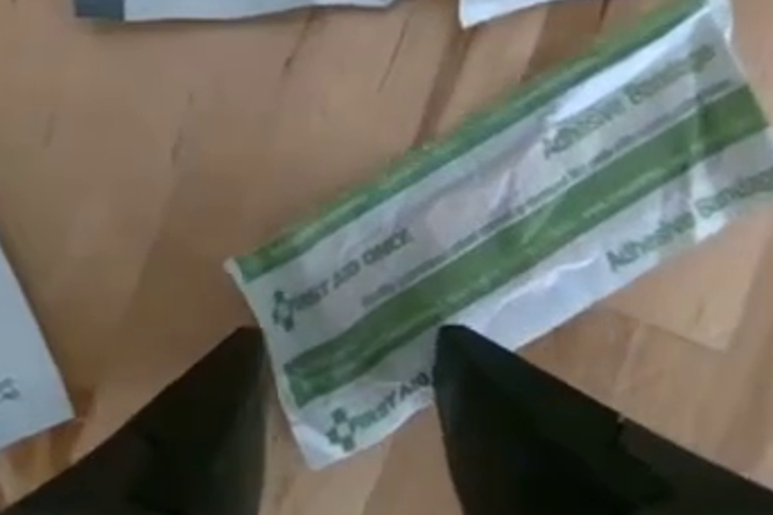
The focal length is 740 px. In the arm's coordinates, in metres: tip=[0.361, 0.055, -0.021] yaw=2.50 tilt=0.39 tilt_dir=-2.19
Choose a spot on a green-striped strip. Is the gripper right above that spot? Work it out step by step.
Green-striped strip: at (532, 224)
Where the gripper would land: (361, 353)
Gap right in the image ≈ 0.021 m
Gap up in the image ≈ 0.018 m
Image right, in the arm's axes = (cos(yaw), sin(yaw)) = (cos(2.50), sin(2.50)) = (-0.801, 0.598)
Image up, in the arm's axes = (-sin(yaw), cos(yaw)) = (-0.598, -0.801)
Move = gap right · image right + gap up · image up = 0.021 · (-0.801, 0.598) + 0.018 · (-0.598, -0.801) = (-0.028, -0.002) m
Target = tip + move = (0.361, 0.055) + (-0.028, -0.002) = (0.333, 0.053) m
Distance to move = √((-0.028)² + (-0.002)²) = 0.028 m
Lined up (within 0.02 m)? 0.028 ≥ 0.02, so no
